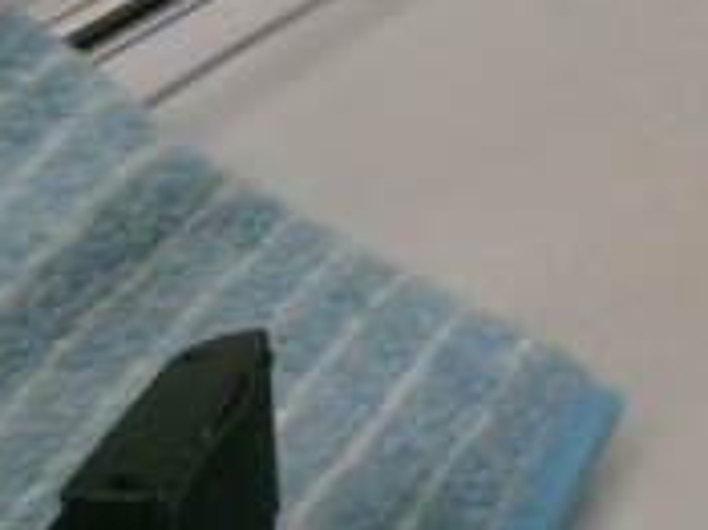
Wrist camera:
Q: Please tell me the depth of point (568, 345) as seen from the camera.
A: approximately 6.8 inches
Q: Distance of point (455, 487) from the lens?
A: approximately 5.5 inches
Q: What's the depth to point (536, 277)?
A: approximately 7.2 inches
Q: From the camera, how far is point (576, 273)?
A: approximately 7.2 inches
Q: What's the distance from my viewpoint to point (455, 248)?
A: approximately 7.4 inches
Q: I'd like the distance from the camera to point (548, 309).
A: approximately 7.0 inches
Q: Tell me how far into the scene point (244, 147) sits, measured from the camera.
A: approximately 8.1 inches
